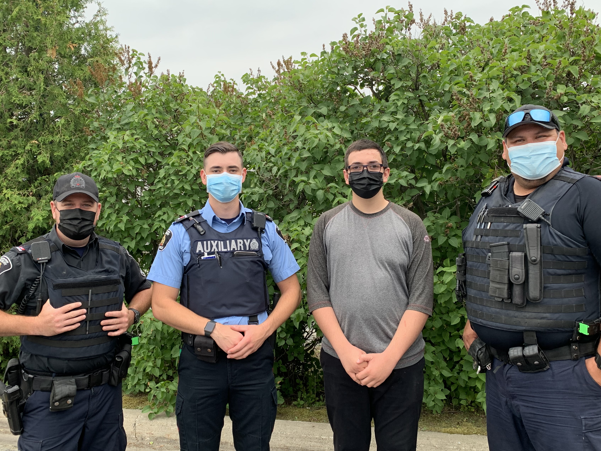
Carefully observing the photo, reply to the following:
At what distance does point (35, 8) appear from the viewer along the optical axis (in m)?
5.57

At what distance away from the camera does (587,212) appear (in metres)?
2.03

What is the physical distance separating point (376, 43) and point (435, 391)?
3.05m

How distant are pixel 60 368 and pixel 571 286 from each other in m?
2.65

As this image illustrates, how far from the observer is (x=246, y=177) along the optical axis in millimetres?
4101

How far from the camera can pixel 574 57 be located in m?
3.30

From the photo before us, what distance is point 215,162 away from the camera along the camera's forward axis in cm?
282

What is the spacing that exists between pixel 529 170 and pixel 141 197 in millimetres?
3647

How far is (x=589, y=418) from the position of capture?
2.00m

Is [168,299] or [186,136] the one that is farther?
[186,136]

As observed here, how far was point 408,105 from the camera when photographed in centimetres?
393

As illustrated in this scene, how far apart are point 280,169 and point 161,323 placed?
173 centimetres

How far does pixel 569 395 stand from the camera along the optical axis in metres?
2.04

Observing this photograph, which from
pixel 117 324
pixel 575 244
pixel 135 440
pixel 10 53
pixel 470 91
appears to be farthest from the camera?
pixel 10 53

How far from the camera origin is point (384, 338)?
97.6 inches

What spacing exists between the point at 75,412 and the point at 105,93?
378cm

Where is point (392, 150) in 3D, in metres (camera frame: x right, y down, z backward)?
(0.78, -0.63, -3.75)

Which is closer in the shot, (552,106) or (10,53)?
(552,106)

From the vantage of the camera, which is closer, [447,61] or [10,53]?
[447,61]

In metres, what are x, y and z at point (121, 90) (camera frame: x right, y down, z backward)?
(-2.08, -1.57, -5.09)

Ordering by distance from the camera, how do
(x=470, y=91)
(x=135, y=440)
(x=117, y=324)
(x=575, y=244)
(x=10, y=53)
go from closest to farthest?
(x=575, y=244) → (x=117, y=324) → (x=470, y=91) → (x=135, y=440) → (x=10, y=53)

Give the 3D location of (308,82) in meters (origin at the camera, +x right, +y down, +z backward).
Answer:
(0.08, -1.35, -4.15)

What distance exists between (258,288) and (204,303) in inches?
13.2
